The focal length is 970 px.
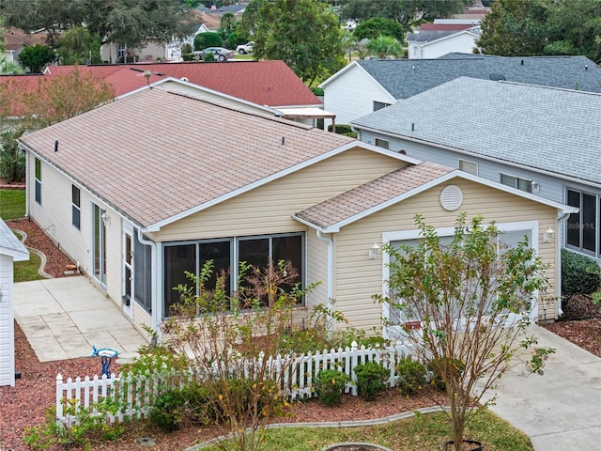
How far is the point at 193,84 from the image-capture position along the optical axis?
43.4 m

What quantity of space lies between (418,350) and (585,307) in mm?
8612

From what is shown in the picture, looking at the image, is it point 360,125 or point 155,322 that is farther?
point 360,125

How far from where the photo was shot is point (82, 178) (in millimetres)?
23516

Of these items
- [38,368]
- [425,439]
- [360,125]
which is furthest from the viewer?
[360,125]

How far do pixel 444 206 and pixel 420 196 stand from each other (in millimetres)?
569

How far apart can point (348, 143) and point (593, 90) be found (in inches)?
1021

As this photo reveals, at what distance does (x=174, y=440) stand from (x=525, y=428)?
5234 mm

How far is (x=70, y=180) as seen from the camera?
25.2 m

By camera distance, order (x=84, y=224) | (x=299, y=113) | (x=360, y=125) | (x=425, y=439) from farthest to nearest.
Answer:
(x=299, y=113) > (x=360, y=125) > (x=84, y=224) > (x=425, y=439)

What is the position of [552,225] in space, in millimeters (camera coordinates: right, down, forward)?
(5192, -10, 20031)

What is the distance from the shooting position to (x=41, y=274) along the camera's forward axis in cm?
2416

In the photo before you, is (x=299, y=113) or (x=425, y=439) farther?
(x=299, y=113)

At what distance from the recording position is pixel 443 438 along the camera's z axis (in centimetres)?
1405

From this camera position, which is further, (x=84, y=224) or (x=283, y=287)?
(x=84, y=224)

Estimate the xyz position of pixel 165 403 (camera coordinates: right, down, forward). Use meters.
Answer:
(-1.95, 2.58, 14.09)

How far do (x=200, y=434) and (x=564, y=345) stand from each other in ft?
25.9

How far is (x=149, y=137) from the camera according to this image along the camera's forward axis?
25516 millimetres

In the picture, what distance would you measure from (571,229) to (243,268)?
425 inches

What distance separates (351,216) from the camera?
719 inches

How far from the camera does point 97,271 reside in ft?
76.9

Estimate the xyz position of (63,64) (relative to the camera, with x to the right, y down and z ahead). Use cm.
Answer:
(-1877, -1275, 7700)

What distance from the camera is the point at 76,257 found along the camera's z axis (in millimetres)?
25141
